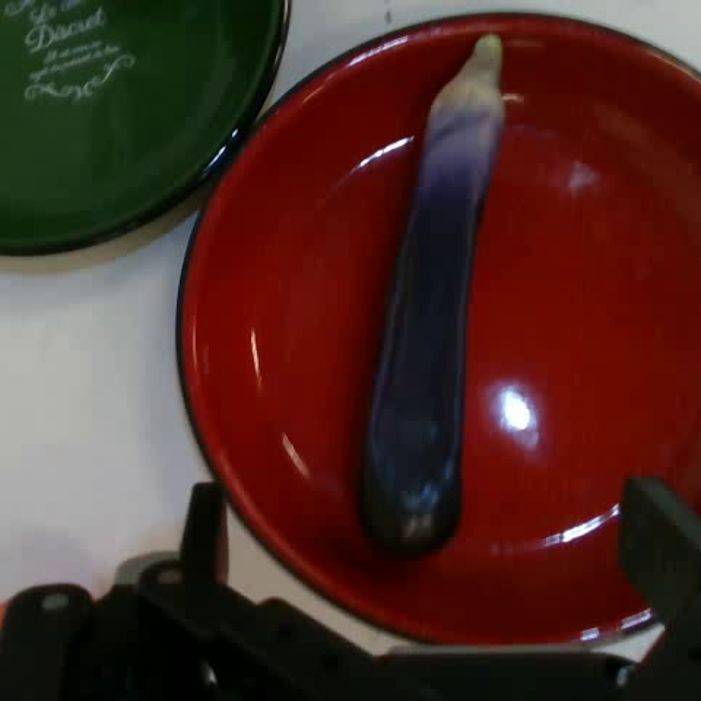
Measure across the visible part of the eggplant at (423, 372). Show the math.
Actual size ≈ 18.9 cm
Opposite edges: (403, 554), (457, 72)
Size in the image = √((457 − 403)² + (554 − 72)²) = 485 px
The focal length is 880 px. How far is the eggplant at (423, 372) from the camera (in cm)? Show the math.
Depth = focal length × actual size / size in the image = 880 × 18.9 / 485 = 34.3 cm
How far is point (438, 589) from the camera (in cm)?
33.9
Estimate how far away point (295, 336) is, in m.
0.377
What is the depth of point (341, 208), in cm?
38.3
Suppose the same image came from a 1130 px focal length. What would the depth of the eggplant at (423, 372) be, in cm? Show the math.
Depth = focal length × actual size / size in the image = 1130 × 18.9 / 485 = 44.0 cm
